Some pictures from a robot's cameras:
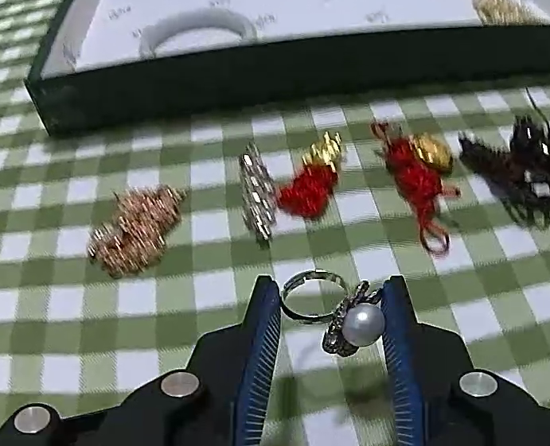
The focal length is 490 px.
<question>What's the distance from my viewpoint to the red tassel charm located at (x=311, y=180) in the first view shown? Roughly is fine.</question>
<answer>Approximately 19 cm.</answer>
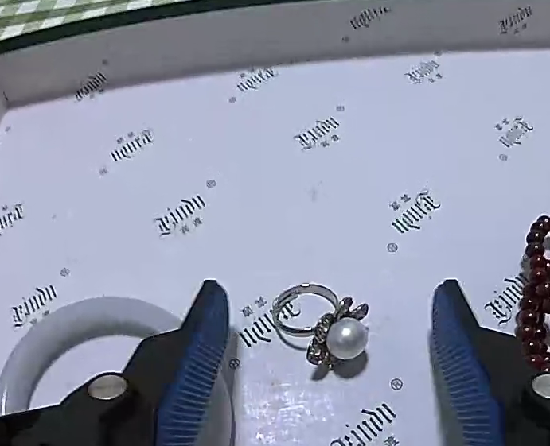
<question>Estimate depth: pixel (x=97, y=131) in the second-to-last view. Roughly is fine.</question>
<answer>Approximately 23 cm.</answer>
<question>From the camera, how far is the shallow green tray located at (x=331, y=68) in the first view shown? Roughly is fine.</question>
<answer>Approximately 22 cm.</answer>
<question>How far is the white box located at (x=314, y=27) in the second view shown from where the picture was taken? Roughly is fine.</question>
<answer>Approximately 19 cm.</answer>
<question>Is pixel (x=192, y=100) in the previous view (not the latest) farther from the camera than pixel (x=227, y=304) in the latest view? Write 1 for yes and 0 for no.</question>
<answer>1</answer>
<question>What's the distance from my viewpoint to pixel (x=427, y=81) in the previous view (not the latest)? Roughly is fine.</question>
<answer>Approximately 23 cm.</answer>
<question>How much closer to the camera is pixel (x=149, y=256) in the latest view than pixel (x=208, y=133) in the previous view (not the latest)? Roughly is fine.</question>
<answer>7 cm.</answer>
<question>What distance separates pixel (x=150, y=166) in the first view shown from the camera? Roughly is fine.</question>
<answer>Approximately 21 cm.</answer>
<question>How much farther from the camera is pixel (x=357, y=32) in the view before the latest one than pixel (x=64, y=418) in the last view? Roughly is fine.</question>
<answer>13 cm.</answer>
